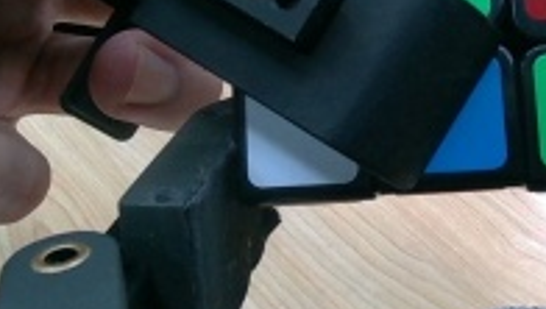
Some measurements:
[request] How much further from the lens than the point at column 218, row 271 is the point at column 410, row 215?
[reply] Approximately 0.223m.
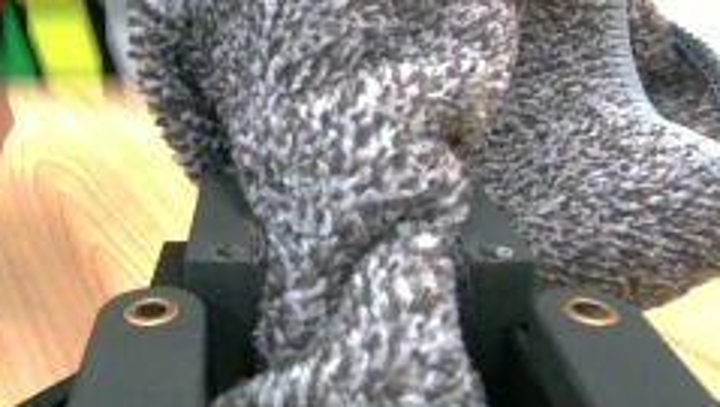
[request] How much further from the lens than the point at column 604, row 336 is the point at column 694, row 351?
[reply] Approximately 0.137m.
